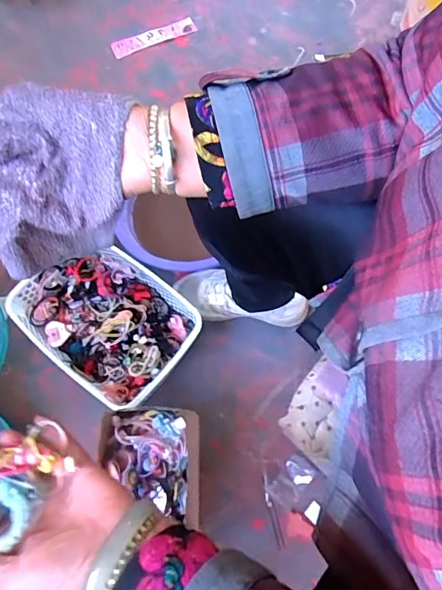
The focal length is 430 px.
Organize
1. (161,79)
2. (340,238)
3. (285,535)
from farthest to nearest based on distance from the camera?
(161,79) → (285,535) → (340,238)

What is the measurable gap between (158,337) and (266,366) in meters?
0.193

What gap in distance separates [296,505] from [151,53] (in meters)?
1.065

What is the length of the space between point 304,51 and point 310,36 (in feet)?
0.183

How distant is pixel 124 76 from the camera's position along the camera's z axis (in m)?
1.036

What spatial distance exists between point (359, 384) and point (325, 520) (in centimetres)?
14.1

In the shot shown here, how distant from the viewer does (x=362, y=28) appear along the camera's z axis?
3.362 ft

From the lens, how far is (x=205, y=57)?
102.2 centimetres

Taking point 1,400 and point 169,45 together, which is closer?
point 1,400

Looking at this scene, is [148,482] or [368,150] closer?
[368,150]

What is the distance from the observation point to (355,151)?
0.959 feet

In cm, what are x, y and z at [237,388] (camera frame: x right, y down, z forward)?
(3.0, 15.3, 77.0)

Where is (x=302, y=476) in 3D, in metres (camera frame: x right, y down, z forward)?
(0.125, 0.265, 0.696)

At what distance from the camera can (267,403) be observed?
29.04 inches

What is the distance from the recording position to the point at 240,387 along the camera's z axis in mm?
770

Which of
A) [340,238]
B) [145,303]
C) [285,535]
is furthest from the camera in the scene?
[145,303]

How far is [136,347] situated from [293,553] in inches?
14.85

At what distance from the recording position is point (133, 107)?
291 millimetres

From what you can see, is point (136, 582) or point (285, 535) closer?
point (136, 582)

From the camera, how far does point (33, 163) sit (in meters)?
0.323

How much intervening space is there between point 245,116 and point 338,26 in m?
1.004

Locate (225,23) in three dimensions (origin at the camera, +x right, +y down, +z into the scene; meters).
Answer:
(0.011, -0.731, 1.043)

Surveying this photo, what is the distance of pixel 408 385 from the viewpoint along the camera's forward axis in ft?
0.684
